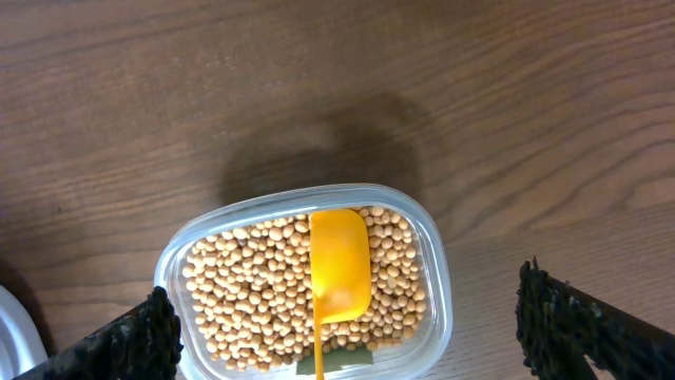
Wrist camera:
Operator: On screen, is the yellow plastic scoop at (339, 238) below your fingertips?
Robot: no
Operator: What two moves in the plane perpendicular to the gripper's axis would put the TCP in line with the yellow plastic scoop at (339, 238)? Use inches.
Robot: 0.1 to the right, 1.2 down
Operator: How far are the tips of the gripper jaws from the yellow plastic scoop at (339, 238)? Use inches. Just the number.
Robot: 3.6
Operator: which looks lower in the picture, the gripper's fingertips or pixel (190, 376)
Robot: pixel (190, 376)
